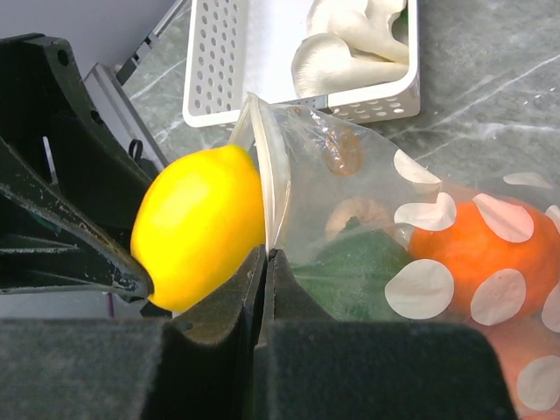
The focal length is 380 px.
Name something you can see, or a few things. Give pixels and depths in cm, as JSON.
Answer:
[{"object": "dotted zip-top bag", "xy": [464, 262], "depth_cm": 16.7}, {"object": "green fruit", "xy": [355, 262], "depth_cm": 15.7}, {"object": "white perforated basket", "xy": [220, 62], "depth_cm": 38.9}, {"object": "white mushrooms", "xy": [346, 45], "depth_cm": 30.9}, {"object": "yellow lemon", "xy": [198, 226], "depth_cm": 16.8}]

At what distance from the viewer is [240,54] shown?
1.376ft

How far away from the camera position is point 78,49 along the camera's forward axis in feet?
1.758

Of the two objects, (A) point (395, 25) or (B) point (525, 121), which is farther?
(A) point (395, 25)

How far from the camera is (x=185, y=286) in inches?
6.90

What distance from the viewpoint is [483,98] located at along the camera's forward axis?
1.030 feet

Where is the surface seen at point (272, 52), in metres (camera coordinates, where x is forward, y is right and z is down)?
(0.416, -0.008, -0.173)

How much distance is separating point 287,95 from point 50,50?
0.825ft

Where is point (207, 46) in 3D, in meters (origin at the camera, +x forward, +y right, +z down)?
(0.372, -0.071, -0.161)

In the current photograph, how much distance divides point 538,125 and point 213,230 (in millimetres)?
274

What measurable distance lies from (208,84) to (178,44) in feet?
0.546

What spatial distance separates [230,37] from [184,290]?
31.8 cm

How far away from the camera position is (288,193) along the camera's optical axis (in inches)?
5.84

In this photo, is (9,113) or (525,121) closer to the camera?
(9,113)

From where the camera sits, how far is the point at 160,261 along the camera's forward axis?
17.4 cm

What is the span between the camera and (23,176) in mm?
156

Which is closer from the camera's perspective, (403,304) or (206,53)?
(403,304)

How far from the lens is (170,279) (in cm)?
17.5
